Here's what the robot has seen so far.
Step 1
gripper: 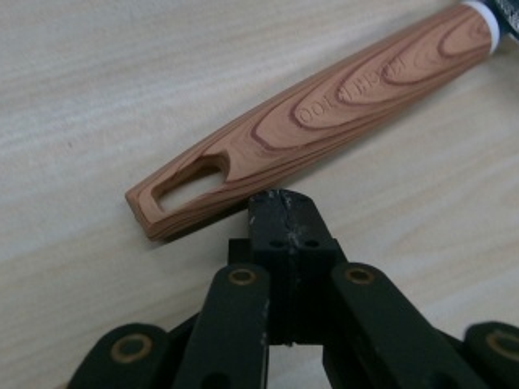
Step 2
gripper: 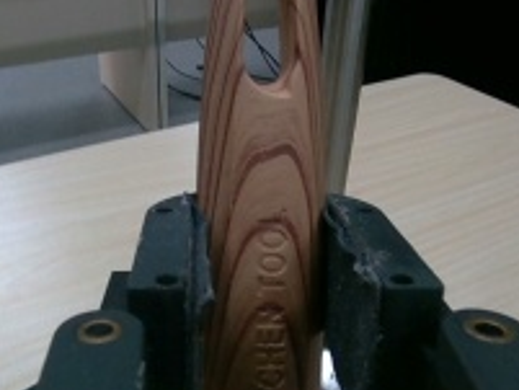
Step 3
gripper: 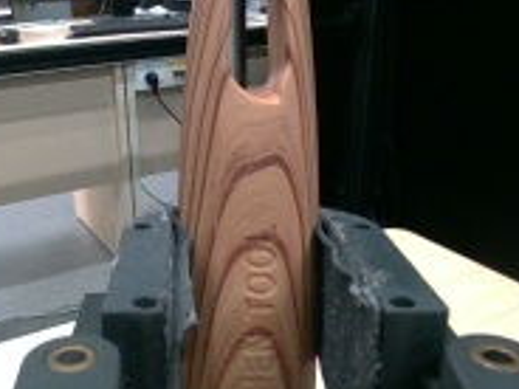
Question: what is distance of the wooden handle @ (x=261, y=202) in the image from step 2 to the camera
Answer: about 3.8 inches

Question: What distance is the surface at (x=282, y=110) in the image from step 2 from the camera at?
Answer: about 3.8 inches

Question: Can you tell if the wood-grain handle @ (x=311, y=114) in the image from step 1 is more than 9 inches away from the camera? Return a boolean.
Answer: false

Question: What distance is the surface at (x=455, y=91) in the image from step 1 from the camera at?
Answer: about 6.3 inches

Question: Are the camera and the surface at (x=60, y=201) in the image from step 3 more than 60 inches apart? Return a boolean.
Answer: true

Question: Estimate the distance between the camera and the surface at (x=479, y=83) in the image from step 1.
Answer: about 6.4 inches

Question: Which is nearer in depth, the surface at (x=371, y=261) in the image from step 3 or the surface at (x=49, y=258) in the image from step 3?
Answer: the surface at (x=371, y=261) in the image from step 3

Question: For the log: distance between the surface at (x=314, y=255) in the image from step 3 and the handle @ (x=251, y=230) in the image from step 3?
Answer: about 0.5 inches

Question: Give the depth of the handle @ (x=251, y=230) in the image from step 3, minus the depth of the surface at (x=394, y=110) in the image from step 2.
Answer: -21.3 inches

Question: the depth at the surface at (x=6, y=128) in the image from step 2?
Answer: about 84.7 inches

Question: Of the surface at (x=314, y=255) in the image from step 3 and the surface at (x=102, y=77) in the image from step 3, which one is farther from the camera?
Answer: the surface at (x=102, y=77) in the image from step 3

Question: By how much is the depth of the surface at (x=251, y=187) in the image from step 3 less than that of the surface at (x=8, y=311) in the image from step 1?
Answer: 0.9 inches

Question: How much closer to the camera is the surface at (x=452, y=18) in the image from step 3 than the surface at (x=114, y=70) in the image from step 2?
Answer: 34.1 inches

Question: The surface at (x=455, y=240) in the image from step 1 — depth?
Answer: about 6.2 inches

